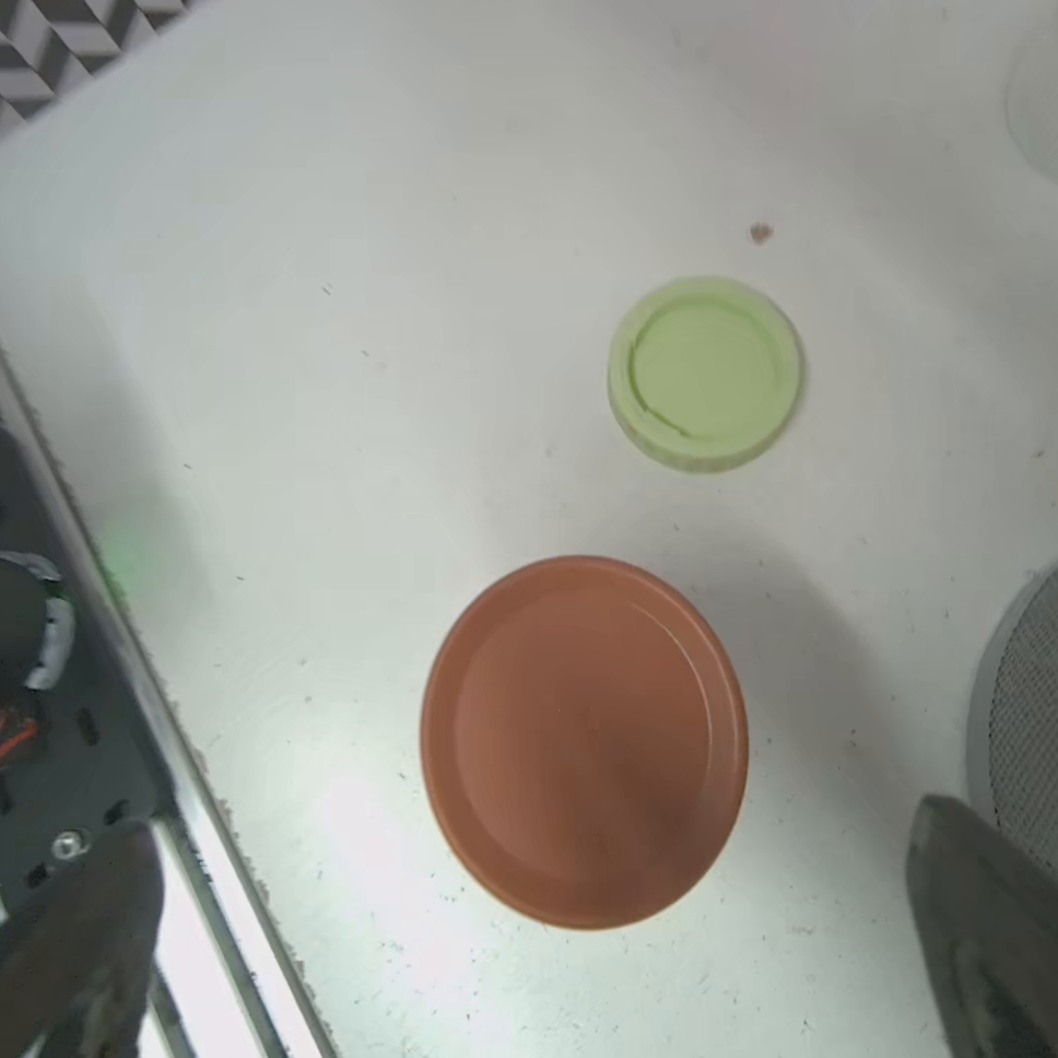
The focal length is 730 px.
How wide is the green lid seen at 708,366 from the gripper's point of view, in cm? Best guess: 8.1cm.
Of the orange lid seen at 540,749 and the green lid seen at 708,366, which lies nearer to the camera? The orange lid sits closer.
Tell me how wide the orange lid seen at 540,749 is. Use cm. Something like 8.2cm.
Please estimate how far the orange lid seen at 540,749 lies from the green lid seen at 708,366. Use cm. Just about 18.7cm.
